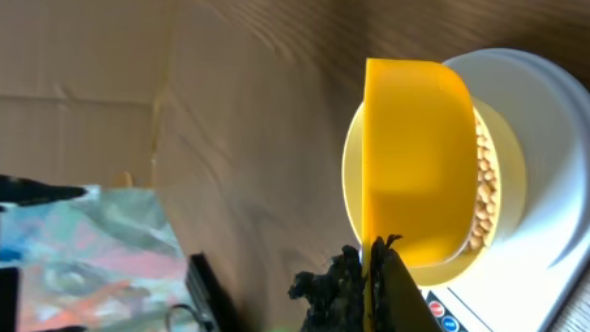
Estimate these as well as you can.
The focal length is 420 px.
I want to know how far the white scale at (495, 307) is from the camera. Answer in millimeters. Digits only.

261

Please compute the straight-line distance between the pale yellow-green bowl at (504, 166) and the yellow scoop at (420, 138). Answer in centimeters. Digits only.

9.7

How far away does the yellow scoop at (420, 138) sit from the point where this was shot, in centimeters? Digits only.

11.7

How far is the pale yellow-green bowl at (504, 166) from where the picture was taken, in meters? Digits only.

0.197

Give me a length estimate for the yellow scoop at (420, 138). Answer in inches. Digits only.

2.4

